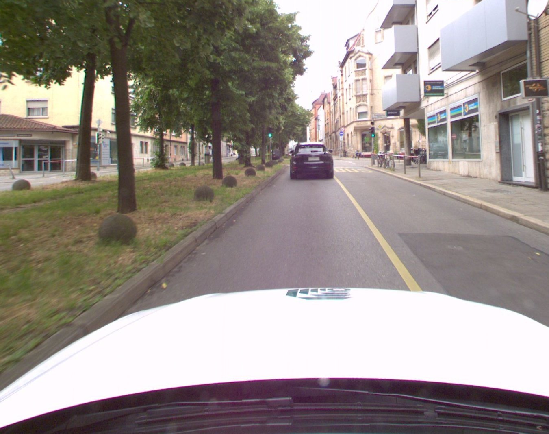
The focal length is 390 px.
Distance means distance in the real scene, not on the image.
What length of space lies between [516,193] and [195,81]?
1259cm

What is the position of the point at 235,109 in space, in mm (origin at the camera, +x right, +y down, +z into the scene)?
(-1701, -4715, 17251)

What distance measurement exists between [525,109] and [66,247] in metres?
12.5

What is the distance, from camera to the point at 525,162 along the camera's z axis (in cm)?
1182

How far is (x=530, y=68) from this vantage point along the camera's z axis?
10.0 meters

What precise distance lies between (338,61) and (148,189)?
60.1 metres

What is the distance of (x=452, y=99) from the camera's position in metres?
16.7

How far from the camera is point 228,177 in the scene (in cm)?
1574

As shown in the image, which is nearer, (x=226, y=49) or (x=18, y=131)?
(x=226, y=49)

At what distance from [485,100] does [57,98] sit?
31.6 metres

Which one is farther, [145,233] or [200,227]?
[200,227]

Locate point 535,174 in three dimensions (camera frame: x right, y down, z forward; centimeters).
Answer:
(765, -117, 1079)

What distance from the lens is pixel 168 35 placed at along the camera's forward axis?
23.1 feet

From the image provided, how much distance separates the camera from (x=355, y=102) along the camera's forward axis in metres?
50.3

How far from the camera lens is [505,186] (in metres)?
11.7

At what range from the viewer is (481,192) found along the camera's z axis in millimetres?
10497

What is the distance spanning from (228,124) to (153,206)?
8.74m

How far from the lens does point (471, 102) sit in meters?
14.7

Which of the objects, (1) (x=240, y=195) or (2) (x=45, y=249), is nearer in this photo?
(2) (x=45, y=249)

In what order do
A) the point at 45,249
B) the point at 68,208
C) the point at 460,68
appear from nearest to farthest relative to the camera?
the point at 45,249 < the point at 68,208 < the point at 460,68

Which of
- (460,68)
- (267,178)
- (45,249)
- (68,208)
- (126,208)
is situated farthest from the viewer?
(267,178)

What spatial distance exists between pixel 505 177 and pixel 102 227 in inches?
488

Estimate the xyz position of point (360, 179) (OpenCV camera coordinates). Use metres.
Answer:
(3.65, -1.53, 16.29)
